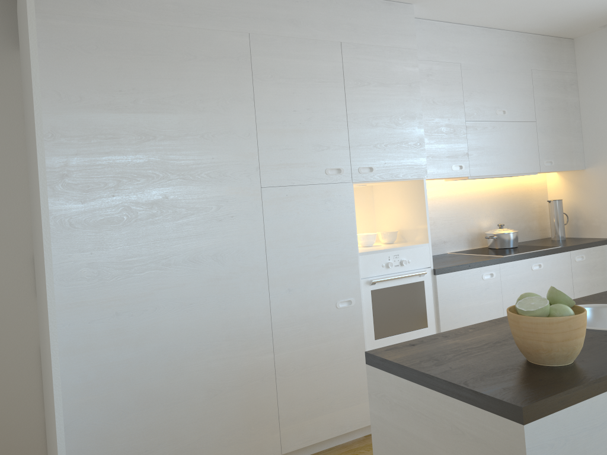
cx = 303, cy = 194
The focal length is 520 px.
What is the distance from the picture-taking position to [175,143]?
2646mm

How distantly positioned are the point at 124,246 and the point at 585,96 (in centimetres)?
403

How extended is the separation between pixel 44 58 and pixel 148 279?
3.70 ft

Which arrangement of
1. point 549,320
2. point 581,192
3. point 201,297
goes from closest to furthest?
point 549,320 → point 201,297 → point 581,192

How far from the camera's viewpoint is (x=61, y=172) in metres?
2.39

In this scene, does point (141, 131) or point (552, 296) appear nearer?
point (552, 296)

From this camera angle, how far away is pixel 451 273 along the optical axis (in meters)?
3.50

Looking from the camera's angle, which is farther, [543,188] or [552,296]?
[543,188]

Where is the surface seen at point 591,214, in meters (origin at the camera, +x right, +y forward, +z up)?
(2.50, 4.57, -0.18)

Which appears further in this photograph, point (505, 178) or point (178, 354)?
point (505, 178)

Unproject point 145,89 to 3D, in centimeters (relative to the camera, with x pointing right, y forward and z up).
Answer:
(-78, 259, 52)

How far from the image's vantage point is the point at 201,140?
2714 mm

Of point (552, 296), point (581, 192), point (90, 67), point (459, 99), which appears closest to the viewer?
point (552, 296)

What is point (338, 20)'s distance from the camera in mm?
3169

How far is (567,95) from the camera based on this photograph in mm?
4528

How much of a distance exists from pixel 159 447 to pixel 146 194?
1225mm

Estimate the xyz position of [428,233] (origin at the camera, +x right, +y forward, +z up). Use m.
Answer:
(0.82, 3.45, -0.26)

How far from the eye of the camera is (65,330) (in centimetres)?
236

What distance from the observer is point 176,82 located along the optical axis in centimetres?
267

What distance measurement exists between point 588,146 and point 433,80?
1.77m

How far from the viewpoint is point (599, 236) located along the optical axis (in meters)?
4.51

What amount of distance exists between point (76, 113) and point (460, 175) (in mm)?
2640

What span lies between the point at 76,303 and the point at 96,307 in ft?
0.30
